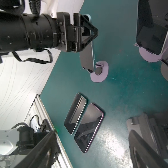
### left or right of the gripper, the lilac phone stand at (99, 74)?
Right for the lilac phone stand at (99, 74).

### What is the depth value of the lilac phone stand at (99, 74)? (Unit: millimeters)
I'd estimate 365 mm.

